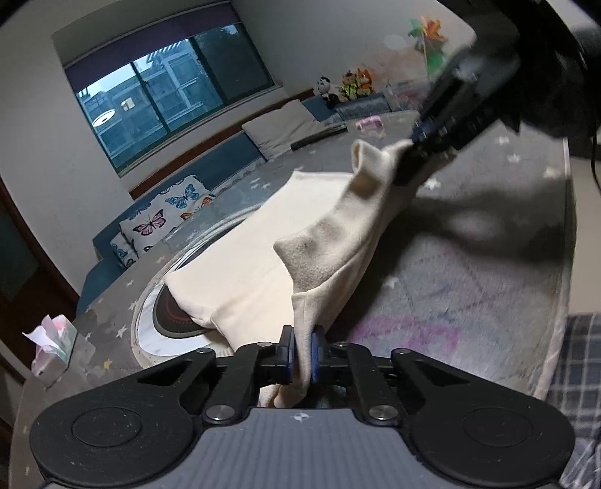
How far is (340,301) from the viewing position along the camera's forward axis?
0.545 ft

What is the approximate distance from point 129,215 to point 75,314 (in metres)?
0.950

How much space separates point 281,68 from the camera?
2.540 meters

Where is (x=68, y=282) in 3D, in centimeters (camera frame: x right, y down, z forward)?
(-169.1, 12.8, 148.0)

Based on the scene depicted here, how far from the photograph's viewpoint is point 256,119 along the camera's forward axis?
1.905 meters

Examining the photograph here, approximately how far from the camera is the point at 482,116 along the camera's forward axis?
0.130 metres

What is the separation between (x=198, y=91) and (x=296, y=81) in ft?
3.427

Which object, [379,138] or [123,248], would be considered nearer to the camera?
[379,138]

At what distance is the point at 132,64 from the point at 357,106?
224.1 cm

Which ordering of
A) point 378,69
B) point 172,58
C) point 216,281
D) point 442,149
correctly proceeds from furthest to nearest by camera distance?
point 172,58 > point 378,69 > point 216,281 > point 442,149

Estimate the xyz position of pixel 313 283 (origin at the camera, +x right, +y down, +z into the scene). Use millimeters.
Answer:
(6, 10, 153)

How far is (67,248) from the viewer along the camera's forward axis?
1.447 m

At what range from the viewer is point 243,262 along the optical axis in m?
0.309

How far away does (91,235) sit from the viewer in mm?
1550

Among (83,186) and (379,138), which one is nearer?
(379,138)

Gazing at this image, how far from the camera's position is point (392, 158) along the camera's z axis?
0.184m

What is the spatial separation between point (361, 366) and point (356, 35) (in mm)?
2545

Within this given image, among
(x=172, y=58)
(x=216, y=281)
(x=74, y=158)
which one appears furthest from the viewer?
(x=172, y=58)

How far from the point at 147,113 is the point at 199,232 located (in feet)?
8.244

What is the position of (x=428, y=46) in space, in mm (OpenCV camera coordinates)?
(859, -1501, 1340)

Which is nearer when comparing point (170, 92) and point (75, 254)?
point (75, 254)

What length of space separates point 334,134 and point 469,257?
593 millimetres

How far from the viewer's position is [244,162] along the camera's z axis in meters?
1.950
